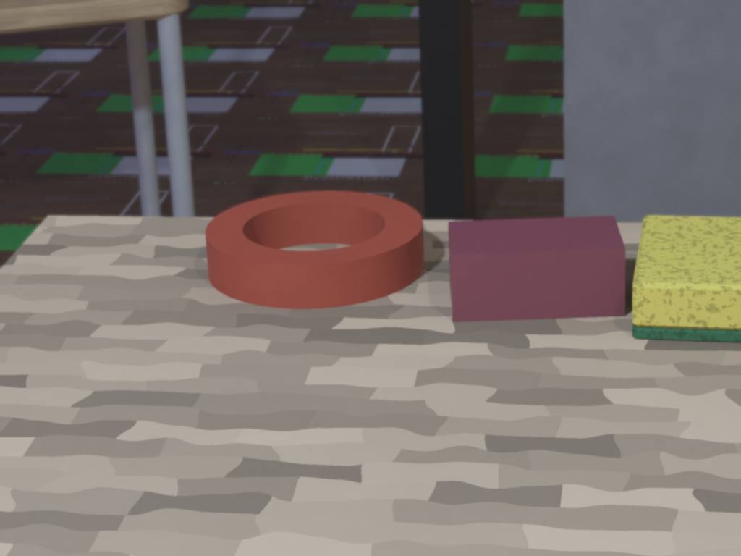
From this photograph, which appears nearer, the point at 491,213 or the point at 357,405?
the point at 357,405

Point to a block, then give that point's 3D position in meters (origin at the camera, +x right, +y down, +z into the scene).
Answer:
(536, 268), at (0.081, -0.004, 0.934)

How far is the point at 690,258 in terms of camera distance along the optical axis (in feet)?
3.06

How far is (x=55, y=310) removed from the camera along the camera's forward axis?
979 millimetres

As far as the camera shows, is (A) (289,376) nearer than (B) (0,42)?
Yes

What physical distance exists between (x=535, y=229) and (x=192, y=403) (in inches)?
8.08

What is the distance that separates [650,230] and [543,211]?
196.3 centimetres

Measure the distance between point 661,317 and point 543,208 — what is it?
2041 millimetres

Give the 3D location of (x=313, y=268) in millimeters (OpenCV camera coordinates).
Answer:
(-29, -5, 960)

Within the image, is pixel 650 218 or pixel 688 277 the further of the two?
pixel 650 218

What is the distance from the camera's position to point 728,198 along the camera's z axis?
221.8 cm

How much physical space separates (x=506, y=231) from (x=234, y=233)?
14.7 cm

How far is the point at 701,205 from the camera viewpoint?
2226 millimetres

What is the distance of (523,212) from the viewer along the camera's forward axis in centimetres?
292.9

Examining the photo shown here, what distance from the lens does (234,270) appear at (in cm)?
97.8

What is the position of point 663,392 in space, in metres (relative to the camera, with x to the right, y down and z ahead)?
(0.132, 0.051, 0.859)

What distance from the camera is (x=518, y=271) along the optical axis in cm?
93.4

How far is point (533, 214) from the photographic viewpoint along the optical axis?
291.8 centimetres
